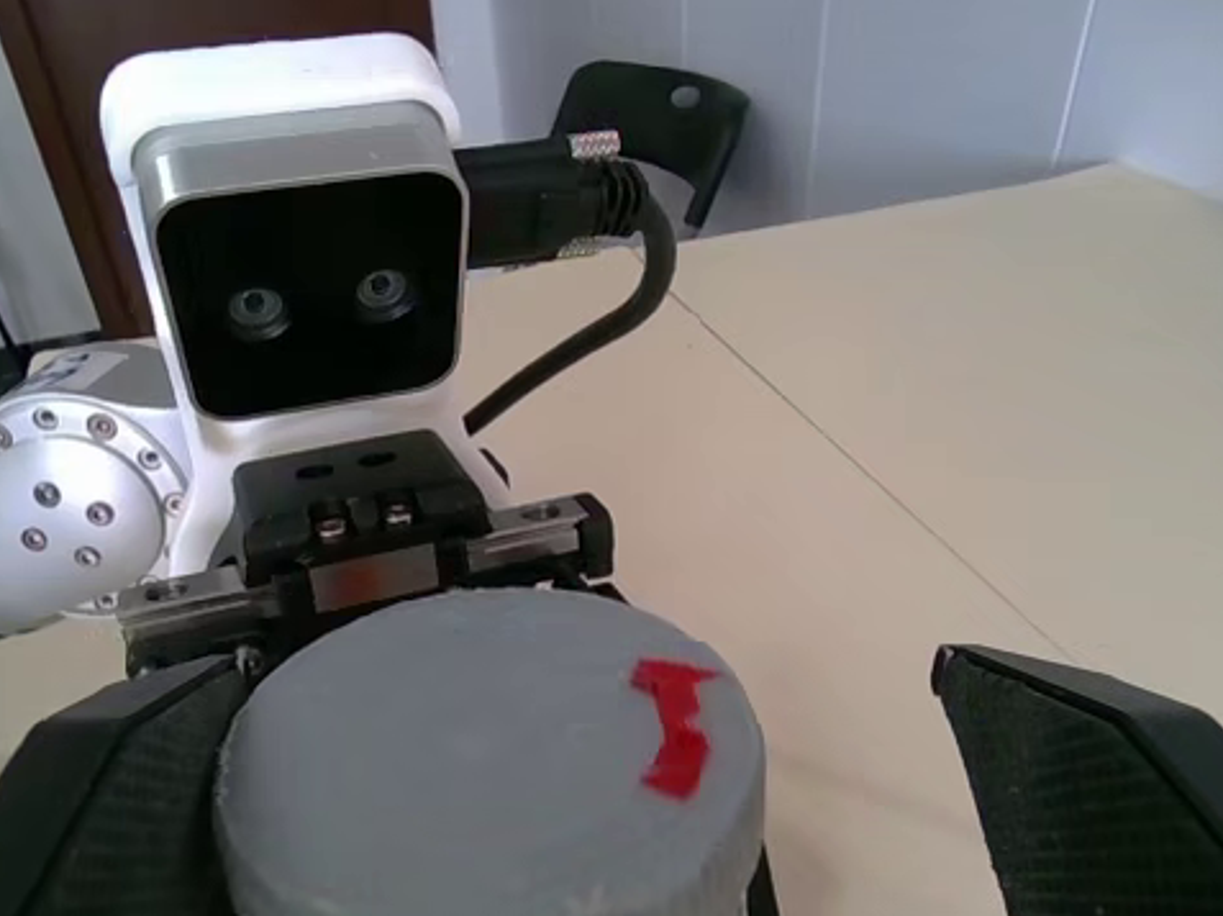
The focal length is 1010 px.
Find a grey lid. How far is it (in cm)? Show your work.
Pixel: (452, 850)
Endpoints: (219, 808), (762, 808)
Size in pixels = 762 − 219 = 543 px
Real size ≈ 4.5 cm
Depth = focal length × real size / size in pixels = 1010 × 4.5 / 543 = 8.4 cm
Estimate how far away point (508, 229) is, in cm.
15.3
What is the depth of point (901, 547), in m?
0.415
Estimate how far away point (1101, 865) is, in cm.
7.5
